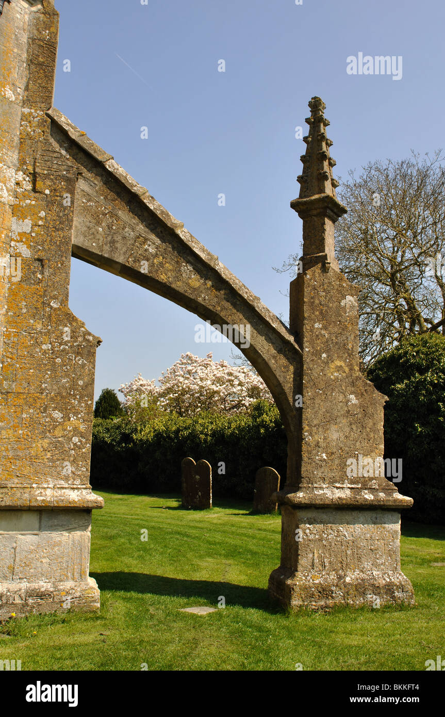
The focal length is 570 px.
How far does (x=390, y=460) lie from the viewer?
43.1 ft

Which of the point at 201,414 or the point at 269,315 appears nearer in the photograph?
the point at 269,315

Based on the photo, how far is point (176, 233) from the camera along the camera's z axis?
5773 mm

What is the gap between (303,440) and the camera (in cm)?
591

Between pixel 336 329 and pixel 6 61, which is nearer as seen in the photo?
pixel 6 61

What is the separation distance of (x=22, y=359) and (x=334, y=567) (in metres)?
3.66

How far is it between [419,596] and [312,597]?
1.56 meters

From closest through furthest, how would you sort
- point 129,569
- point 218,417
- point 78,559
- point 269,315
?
point 78,559 → point 269,315 → point 129,569 → point 218,417

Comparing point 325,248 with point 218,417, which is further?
point 218,417

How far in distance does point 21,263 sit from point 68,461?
1843mm

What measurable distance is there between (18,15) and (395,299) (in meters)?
14.3

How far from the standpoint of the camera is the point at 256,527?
11758 mm

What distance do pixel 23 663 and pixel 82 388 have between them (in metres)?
2.22

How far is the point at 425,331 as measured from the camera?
56.3 ft

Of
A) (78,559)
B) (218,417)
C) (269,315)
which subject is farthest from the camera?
(218,417)

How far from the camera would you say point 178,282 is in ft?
18.9

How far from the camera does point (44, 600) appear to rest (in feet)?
15.9

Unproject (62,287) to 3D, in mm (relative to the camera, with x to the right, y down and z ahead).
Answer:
(-1480, -656, 5258)

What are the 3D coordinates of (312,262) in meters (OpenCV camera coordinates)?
(1.01, -1.08, 6.40)

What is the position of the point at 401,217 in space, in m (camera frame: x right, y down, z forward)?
(5.69, -4.47, 18.08)

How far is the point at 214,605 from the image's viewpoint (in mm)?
5836

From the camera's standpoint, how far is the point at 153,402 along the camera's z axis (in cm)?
2508

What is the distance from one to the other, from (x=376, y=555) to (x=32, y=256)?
14.8ft
